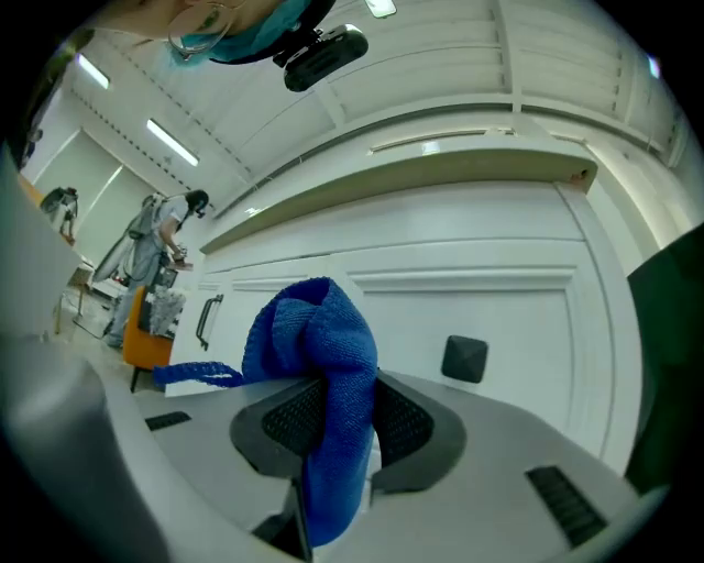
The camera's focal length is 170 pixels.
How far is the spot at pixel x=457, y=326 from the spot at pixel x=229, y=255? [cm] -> approx 50.6 centimeters
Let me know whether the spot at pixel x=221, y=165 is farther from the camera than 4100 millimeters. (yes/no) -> no
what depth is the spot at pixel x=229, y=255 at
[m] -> Roughly 0.385 meters from the viewpoint.
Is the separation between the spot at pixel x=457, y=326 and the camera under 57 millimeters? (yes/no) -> no
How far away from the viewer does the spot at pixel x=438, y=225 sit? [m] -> Close to 0.159 meters.
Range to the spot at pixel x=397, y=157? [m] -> Its depth is about 0.173 meters.
